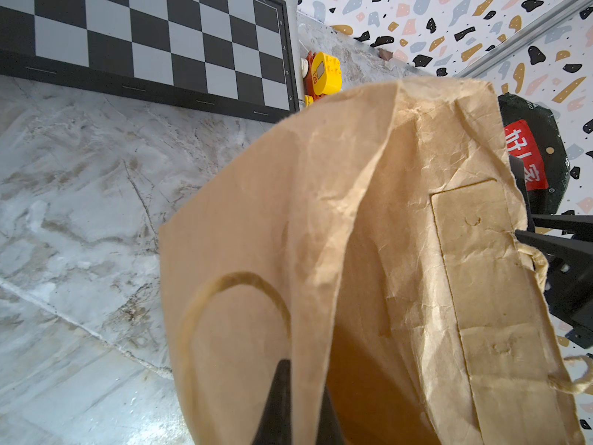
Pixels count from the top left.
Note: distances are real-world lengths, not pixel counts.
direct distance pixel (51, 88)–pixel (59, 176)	92 millimeters
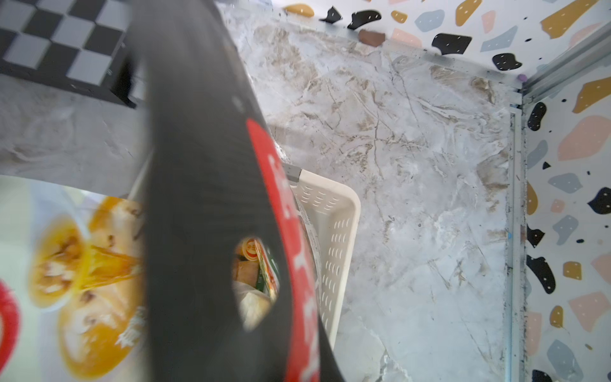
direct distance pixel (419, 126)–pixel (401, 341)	273 millimeters
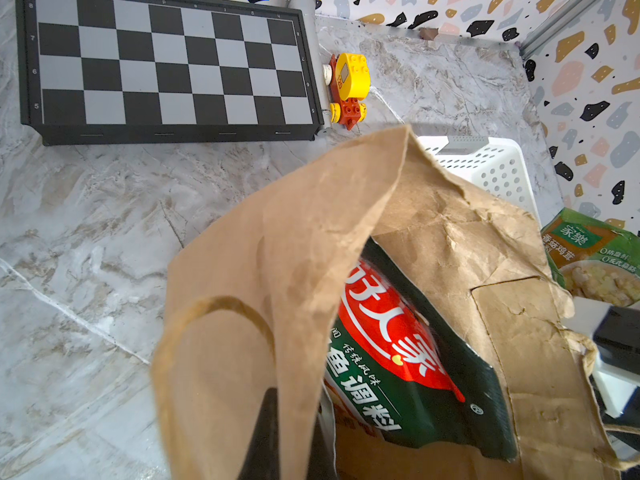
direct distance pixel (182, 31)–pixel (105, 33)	88 millimeters
